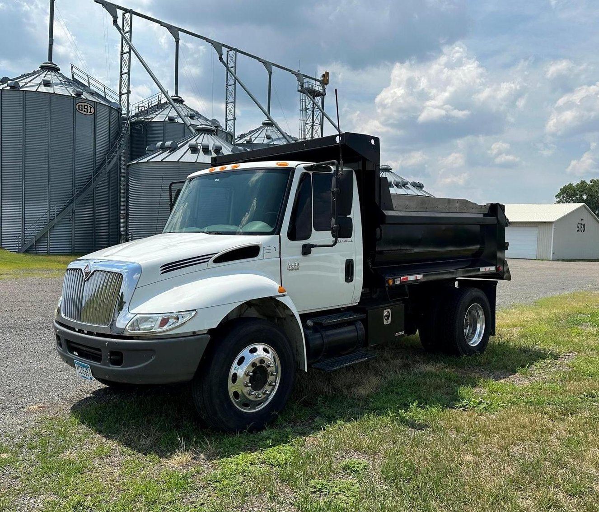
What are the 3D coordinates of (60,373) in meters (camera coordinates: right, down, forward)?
(-3.12, 1.54, 6.85)

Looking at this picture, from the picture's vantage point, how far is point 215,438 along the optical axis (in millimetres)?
4660

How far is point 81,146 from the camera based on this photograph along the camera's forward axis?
110 feet

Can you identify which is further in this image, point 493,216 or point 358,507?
point 493,216

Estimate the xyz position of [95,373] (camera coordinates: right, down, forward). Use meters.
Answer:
(-1.80, 1.04, 4.65)

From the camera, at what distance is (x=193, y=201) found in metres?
6.16

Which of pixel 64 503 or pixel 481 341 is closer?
pixel 64 503

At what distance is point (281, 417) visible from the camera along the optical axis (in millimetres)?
5145

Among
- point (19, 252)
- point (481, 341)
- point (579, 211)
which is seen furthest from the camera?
point (579, 211)

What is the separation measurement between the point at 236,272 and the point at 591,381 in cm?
466

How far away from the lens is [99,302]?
15.6 ft

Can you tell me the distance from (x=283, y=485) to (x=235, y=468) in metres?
0.44

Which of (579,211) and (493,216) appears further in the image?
(579,211)

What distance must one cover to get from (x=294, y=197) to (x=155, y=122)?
36.2 m

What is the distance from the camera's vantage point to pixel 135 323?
4.45 meters

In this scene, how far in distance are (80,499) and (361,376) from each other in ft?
12.7

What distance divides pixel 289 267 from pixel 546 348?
5311 millimetres

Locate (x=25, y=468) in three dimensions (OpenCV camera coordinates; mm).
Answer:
(-2130, 1657, 4086)

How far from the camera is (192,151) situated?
32344 mm

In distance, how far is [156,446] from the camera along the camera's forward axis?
15.0 feet

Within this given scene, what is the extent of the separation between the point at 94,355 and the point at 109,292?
612mm

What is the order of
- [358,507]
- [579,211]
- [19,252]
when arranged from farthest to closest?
[579,211] > [19,252] > [358,507]

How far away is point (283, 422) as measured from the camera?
511cm
